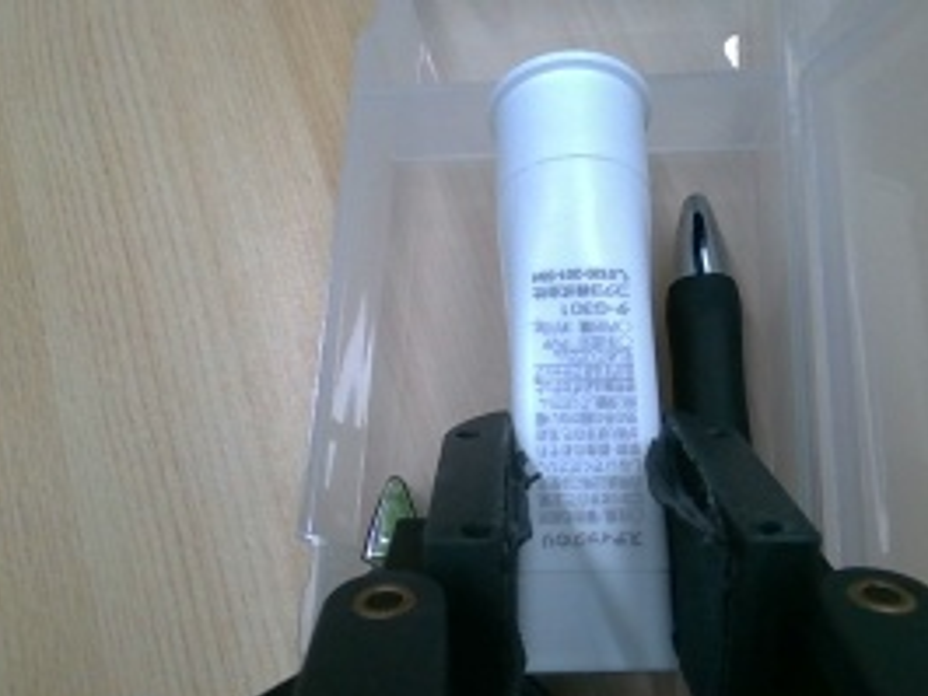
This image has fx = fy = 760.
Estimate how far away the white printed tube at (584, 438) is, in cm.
8.9
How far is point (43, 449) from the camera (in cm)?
13.7
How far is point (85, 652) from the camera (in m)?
0.126
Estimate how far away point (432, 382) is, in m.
0.132
